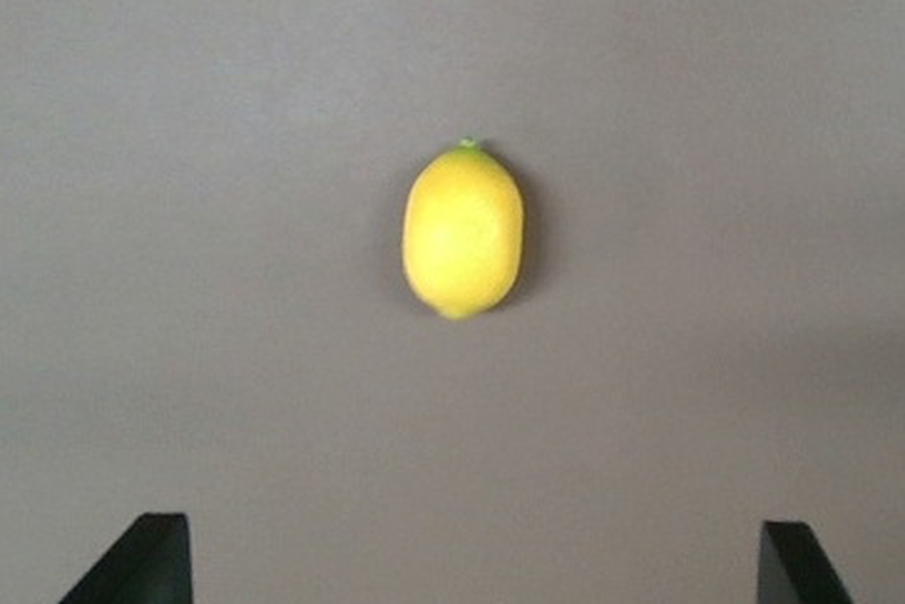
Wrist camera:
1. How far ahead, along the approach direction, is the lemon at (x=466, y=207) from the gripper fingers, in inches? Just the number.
12.9
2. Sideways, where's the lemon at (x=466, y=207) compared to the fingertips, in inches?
left 1.0
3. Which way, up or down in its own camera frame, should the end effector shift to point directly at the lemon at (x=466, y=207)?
up
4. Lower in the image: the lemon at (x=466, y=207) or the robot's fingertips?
the robot's fingertips
